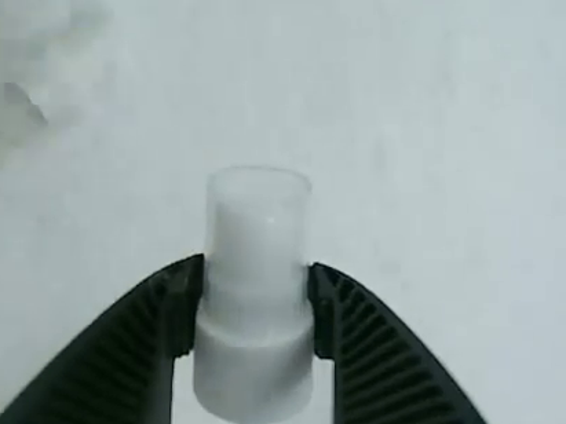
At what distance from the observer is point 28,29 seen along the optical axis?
0.234 m

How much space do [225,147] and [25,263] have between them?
0.310 feet

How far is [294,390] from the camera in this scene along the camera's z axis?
125mm

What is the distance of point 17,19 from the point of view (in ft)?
0.762

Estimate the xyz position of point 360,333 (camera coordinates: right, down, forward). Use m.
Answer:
(0.014, 0.022, 0.110)

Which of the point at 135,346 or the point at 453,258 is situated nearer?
the point at 135,346

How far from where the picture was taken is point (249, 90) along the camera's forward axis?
25.2 centimetres

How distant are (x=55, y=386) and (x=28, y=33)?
0.586ft

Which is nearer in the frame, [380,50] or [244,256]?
[244,256]

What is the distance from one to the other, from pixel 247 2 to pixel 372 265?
0.124 meters

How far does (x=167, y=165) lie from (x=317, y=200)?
0.065 metres

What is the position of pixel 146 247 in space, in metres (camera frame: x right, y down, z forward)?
(-0.057, 0.015, 0.260)

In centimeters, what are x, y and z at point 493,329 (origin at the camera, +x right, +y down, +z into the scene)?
(10.0, 5.6, 29.4)

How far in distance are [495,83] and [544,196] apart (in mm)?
58

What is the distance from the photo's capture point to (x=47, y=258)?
0.839 feet

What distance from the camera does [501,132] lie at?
0.899ft

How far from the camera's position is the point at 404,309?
285mm

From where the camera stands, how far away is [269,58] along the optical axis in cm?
25.0

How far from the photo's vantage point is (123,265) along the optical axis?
0.855ft

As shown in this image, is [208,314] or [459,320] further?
[459,320]
